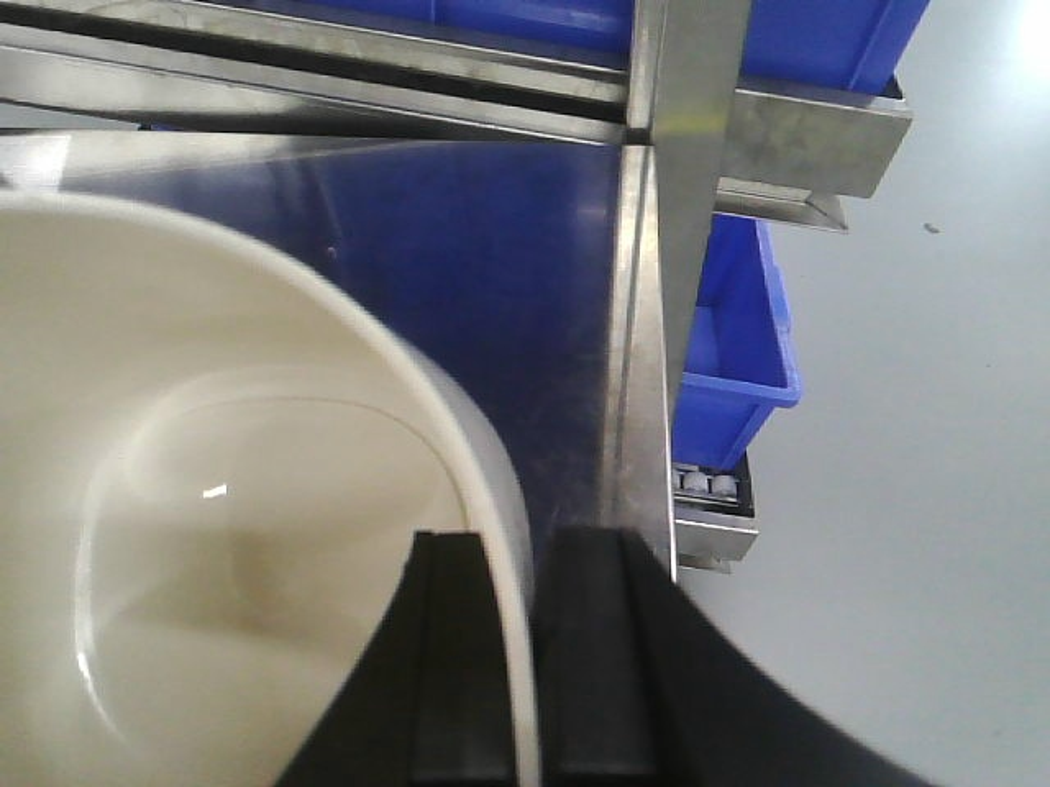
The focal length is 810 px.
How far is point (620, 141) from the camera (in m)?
0.543
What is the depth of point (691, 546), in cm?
106.7
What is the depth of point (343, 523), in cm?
17.4
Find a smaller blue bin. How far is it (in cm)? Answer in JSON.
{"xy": [727, 418], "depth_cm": 102.4}
